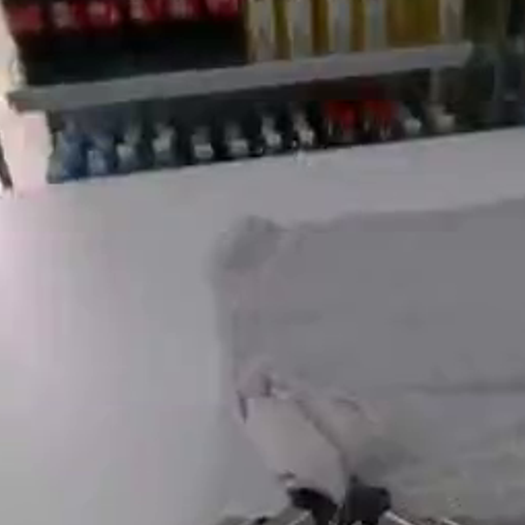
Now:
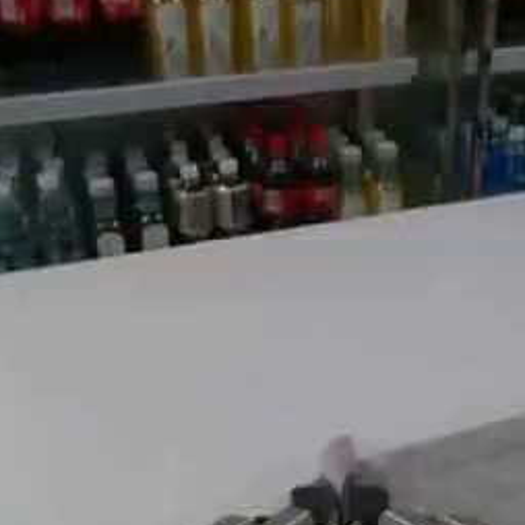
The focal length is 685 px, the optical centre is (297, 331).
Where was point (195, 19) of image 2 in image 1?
[281, 12]
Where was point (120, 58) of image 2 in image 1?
[222, 47]
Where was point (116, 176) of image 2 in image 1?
[216, 143]
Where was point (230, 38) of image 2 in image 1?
[310, 28]
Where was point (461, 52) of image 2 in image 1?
[510, 36]
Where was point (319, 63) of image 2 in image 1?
[385, 47]
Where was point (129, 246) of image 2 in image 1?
hidden
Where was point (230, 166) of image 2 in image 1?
[308, 135]
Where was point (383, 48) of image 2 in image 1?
[442, 34]
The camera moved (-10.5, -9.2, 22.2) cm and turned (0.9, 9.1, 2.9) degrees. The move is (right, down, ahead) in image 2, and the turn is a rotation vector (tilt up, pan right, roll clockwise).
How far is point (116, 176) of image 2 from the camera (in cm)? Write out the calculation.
Match in image 1: (216, 143)
Lens distortion: small
Corrected for the turn = (216, 143) rotated by (-0.9, -9.1, -2.9) degrees = (94, 156)
Disparity in x = 94 - 116 = -22 px
Pixels from centre = 94 - 297 = -203 px
Depth = (focal length × move right - pixels from centre × move ahead) / disparity = (685 × (-10.5) - (-203) × 22.2) / (-22) = (-7192.5 - (-4506.6)) / (-22) = -2685.9 / (-22) = 122.1 cm
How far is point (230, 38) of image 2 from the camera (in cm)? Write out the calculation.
Match in image 1: (310, 28)
Lens distortion: small
Corrected for the turn = (310, 28) rotated by (-0.9, -9.1, -2.9) degrees = (186, 40)
Disparity in x = 186 - 230 = -44 px
Pixels from centre = 186 - 297 = -111 px
Depth = (focal length × move right - pixels from centre × move ahead) / disparity = (685 × (-10.5) - (-111) × 22.2) / (-44) = (-7192.5 - (-2464.2)) / (-44) = -4728.3 / (-44) = 107.5 cm
